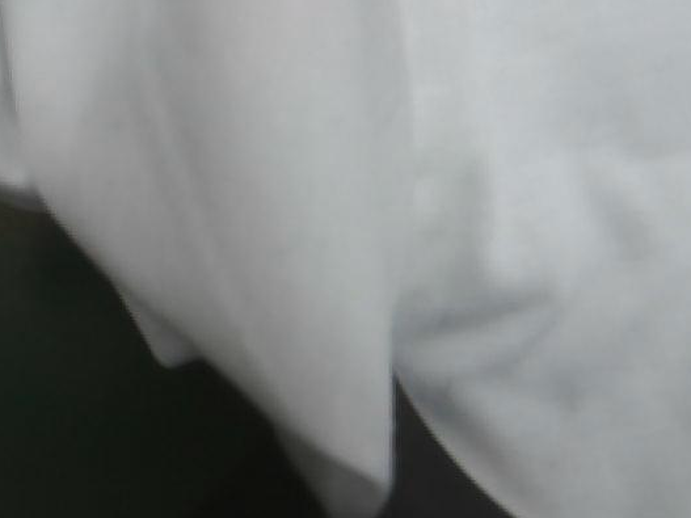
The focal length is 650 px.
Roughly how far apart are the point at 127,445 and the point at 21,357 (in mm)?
25

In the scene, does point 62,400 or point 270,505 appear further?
point 62,400

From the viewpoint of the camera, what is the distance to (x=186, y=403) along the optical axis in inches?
4.69

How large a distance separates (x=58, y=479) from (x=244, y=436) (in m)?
0.036

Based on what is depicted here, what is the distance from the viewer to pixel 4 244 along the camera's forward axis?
0.346 ft

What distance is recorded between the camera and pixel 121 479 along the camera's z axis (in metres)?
0.125

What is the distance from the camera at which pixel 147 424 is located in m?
0.121

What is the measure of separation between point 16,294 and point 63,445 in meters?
0.031

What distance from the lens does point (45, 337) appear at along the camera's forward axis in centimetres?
11.3

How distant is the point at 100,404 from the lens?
0.119 metres

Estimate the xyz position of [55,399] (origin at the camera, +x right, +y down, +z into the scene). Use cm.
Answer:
(-5.2, 2.5, 11.7)

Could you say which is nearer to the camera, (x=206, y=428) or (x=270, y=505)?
(x=270, y=505)

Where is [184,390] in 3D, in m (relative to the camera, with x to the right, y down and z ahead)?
(-0.029, 0.024, 0.118)

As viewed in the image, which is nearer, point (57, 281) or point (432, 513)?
point (432, 513)

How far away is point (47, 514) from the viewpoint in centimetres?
12.8

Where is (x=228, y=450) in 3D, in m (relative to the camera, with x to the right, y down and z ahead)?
(-0.022, 0.036, 0.123)

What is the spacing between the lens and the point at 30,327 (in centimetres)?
11.2

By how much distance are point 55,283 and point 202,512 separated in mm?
54

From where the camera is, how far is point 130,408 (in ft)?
0.392

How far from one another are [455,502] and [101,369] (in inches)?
2.75
